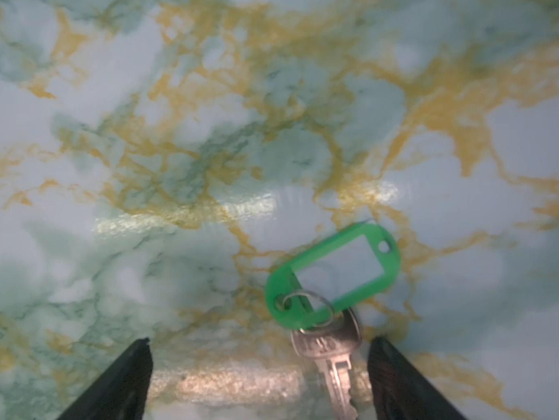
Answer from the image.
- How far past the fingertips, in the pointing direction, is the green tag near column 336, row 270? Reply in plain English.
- It's 1.1 centimeters.
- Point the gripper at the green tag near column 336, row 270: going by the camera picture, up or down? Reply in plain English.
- Direction: up.
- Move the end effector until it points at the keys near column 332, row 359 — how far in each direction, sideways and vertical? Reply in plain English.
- Approximately 2.8 centimeters right and 0.8 centimeters down.
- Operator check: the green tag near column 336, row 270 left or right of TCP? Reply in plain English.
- Should be right.
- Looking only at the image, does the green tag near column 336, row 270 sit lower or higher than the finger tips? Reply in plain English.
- In the image, the green tag near column 336, row 270 appears higher than the finger tips.
